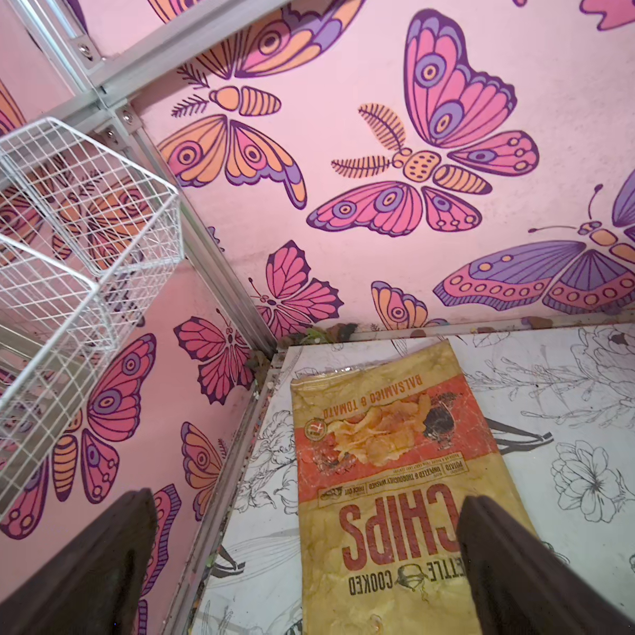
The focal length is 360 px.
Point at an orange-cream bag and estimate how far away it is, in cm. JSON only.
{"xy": [396, 448], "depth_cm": 38.5}
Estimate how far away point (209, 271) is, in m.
0.532
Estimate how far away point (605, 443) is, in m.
0.322
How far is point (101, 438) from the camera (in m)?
0.375
